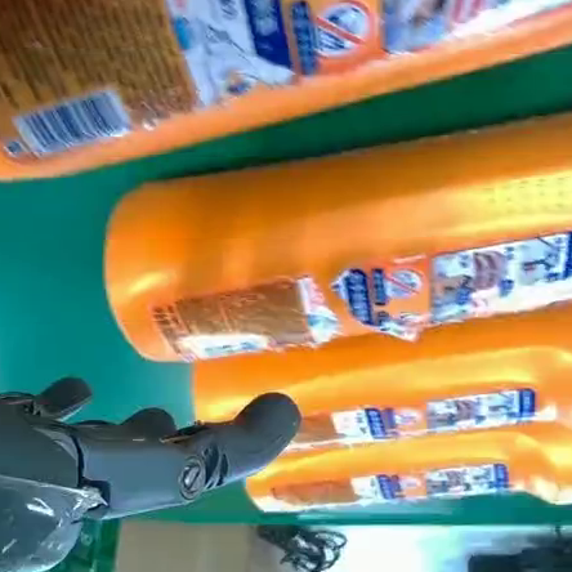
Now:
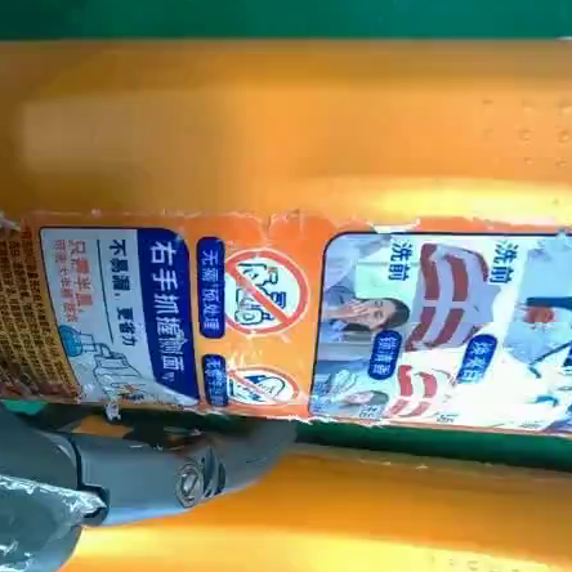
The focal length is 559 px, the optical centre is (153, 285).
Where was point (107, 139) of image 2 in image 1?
out of view
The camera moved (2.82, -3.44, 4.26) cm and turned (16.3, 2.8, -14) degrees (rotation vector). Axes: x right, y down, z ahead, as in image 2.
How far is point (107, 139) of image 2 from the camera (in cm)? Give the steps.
In image 1: out of view, so can't triangulate
Depth by eye ~ 9.8 cm
